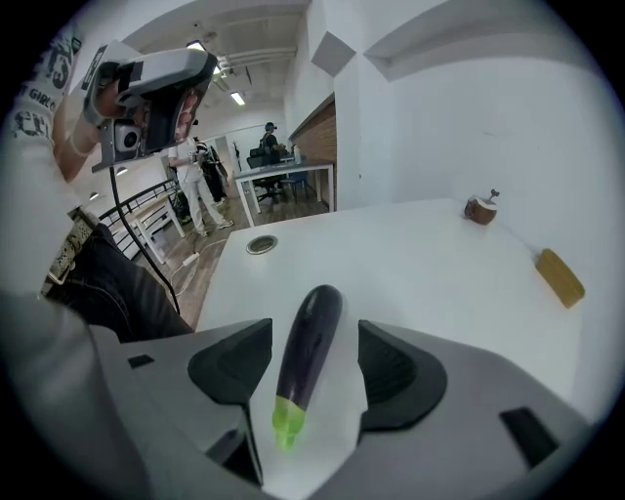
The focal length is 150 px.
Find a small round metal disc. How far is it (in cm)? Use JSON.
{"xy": [259, 245], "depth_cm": 30.9}
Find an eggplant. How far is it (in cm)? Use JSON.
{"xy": [313, 328], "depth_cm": 12.4}
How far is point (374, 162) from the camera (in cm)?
82.2
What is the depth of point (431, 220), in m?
0.348
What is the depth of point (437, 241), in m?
0.273
